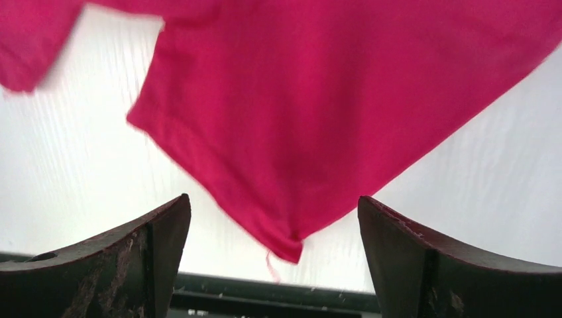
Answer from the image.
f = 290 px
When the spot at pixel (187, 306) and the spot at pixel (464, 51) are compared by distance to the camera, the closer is the spot at pixel (464, 51).
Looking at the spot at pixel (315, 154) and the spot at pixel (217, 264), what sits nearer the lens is the spot at pixel (315, 154).
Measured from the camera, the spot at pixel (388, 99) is 17.1 centimeters away.
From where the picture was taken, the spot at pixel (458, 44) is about 15.7 centimeters away.
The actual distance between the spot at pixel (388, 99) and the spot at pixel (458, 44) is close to 4.6 centimeters.
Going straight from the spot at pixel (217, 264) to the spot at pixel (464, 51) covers 22.4 centimeters.
